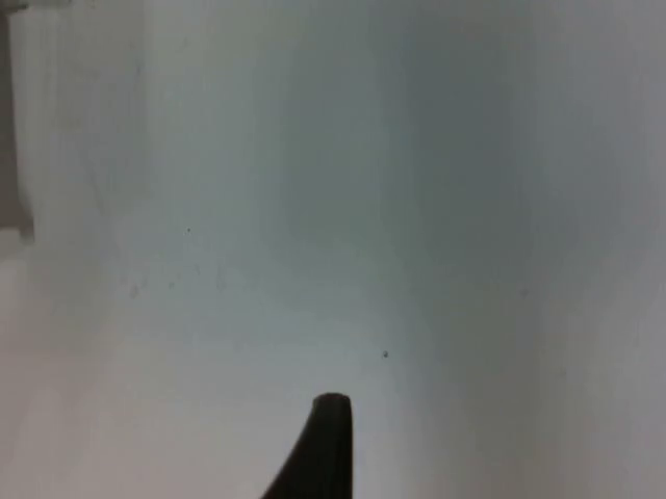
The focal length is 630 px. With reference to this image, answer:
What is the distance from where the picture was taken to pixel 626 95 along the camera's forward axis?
0.26m

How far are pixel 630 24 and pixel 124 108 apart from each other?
0.687 ft

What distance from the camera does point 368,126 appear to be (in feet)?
0.87

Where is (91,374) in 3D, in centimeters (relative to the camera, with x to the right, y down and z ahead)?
(-10.6, 4.7, 28.2)

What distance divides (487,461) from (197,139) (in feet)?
0.60

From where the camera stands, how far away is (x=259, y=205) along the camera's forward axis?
0.27 metres

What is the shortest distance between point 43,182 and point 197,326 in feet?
0.30

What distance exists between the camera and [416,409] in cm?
27.1

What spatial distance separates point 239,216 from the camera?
272mm

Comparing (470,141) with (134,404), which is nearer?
(470,141)

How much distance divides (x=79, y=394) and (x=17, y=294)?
5.2 centimetres

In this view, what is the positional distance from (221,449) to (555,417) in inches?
5.64

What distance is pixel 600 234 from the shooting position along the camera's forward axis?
260 mm

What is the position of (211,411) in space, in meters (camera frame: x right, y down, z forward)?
(-0.053, 0.063, 0.279)

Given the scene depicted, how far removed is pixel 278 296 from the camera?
10.73 inches

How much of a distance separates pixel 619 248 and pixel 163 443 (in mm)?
210

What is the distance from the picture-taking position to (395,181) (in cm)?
26.5

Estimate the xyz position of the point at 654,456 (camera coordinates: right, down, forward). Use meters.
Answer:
(0.133, 0.078, 0.264)

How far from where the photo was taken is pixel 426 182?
264 mm
